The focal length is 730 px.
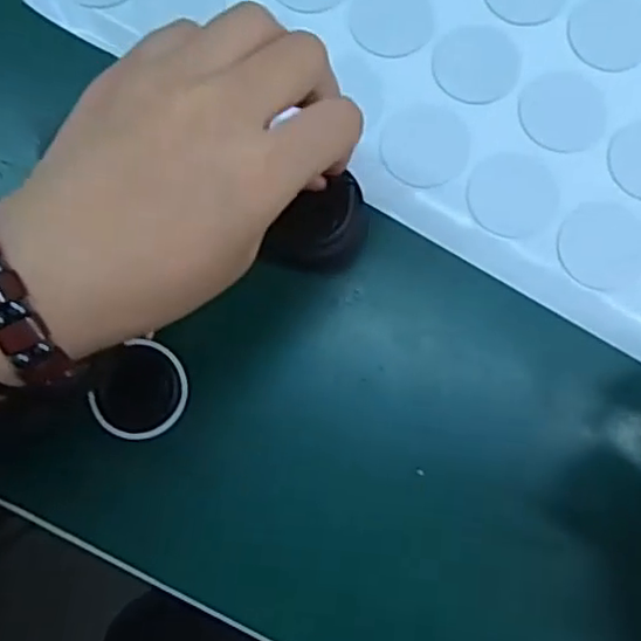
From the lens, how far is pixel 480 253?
292 mm

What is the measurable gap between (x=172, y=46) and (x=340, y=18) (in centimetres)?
10.8

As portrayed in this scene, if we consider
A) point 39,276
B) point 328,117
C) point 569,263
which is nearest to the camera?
point 39,276

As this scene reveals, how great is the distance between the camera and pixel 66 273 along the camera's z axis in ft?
0.685

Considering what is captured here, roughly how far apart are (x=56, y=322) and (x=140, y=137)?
0.187ft

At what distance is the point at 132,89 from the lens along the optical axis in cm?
21.9

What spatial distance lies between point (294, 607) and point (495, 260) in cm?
17.8

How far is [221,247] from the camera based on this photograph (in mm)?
221

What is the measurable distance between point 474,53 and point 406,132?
0.150ft

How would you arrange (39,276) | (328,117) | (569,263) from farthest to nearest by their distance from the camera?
(569,263) > (328,117) > (39,276)

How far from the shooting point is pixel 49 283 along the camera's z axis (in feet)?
0.684

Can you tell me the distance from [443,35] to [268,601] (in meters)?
0.258

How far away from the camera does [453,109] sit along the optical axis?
0.299 metres

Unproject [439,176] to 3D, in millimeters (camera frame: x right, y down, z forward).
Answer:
(49, -59, 296)

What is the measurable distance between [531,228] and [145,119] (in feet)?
0.509

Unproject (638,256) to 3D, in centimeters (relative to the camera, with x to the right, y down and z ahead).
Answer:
(12.6, -2.5, 28.0)

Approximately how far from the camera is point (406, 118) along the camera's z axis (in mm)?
299

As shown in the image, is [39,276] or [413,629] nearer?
[39,276]

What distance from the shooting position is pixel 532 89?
0.296m

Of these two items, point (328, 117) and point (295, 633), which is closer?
point (328, 117)

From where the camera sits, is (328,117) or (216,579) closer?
(328,117)

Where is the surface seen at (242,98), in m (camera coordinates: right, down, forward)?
(-0.022, -0.065, 0.215)

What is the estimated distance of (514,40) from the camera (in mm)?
301
